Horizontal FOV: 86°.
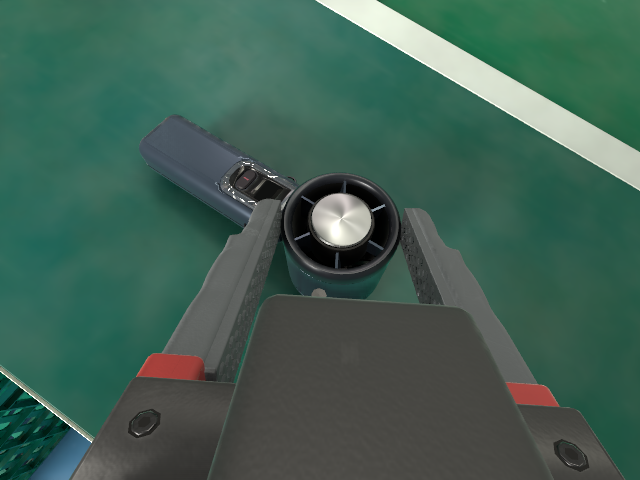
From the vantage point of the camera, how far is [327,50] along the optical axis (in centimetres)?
29.0

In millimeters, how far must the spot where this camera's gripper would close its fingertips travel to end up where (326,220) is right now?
10

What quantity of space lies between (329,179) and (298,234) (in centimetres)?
3.9

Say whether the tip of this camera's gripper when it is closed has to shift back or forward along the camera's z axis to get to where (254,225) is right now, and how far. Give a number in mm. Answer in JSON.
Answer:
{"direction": "back", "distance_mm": 30}

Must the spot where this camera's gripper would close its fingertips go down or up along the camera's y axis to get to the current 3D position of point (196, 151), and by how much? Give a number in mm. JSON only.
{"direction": "up", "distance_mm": 42}

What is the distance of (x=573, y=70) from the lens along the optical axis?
1.074 ft

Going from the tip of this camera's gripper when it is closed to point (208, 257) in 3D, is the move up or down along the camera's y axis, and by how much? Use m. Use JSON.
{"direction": "down", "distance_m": 0.021}

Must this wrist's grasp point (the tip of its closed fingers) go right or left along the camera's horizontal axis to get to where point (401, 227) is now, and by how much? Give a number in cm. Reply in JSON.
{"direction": "right", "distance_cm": 2.8}

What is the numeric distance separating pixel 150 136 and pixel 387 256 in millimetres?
158

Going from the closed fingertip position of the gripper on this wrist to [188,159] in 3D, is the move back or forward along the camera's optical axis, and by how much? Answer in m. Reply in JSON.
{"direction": "forward", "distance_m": 0.032}

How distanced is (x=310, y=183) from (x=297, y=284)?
0.058 meters

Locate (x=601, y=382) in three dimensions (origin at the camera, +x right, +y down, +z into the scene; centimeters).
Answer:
(18.1, 9.2, 22.2)

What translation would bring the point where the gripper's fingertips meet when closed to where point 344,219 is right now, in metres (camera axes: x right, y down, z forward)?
(0.001, 0.000, -0.006)

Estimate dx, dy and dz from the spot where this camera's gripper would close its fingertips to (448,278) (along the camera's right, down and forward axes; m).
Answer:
(0.031, 0.023, -0.056)

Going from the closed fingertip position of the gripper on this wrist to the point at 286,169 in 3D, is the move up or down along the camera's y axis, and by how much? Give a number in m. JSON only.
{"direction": "up", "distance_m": 0.040}

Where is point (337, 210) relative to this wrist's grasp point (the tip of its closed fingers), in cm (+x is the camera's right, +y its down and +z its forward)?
(-0.2, -0.4, -0.4)

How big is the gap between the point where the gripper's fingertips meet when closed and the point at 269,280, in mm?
74

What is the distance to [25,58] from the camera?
25.1 cm

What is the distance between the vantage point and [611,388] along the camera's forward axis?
222 millimetres

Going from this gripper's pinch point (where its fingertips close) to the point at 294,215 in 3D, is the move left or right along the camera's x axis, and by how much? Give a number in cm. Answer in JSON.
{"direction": "left", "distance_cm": 2.3}
